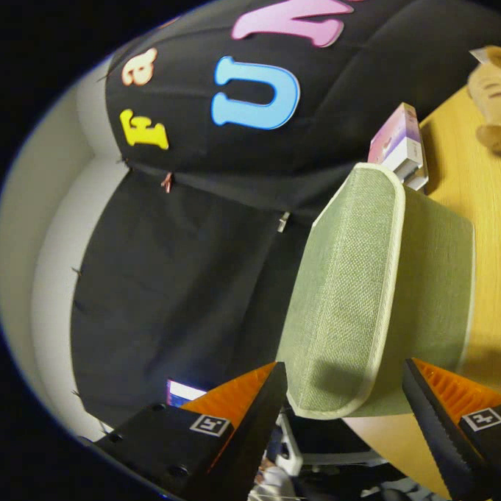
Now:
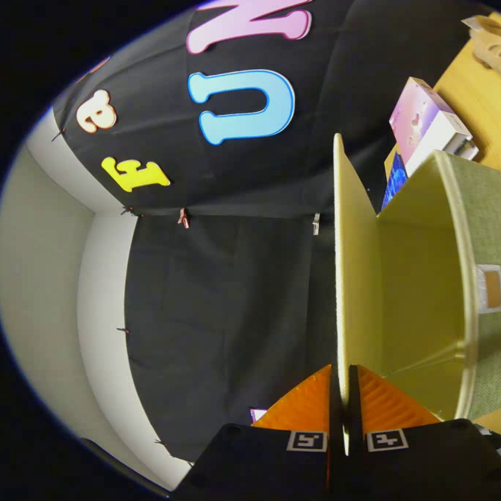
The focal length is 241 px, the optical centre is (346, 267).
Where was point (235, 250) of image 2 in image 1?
[201, 226]
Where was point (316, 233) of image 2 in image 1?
[280, 230]
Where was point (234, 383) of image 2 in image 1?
[162, 351]
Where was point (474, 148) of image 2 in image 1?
[425, 177]
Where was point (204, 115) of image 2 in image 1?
[218, 96]
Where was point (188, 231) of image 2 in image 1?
[167, 195]
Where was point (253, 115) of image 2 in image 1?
[258, 107]
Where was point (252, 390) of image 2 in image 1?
[177, 361]
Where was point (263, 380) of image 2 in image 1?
[189, 354]
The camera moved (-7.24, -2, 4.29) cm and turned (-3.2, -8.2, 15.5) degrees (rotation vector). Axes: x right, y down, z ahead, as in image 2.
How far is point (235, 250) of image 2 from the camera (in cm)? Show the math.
Match in image 1: (201, 226)
Lens distortion: too large to triangulate
Estimated depth ≈ 103.4 cm
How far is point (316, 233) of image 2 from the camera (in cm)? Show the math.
Match in image 1: (280, 230)
Lens distortion: too large to triangulate
Estimated depth ≈ 109.4 cm
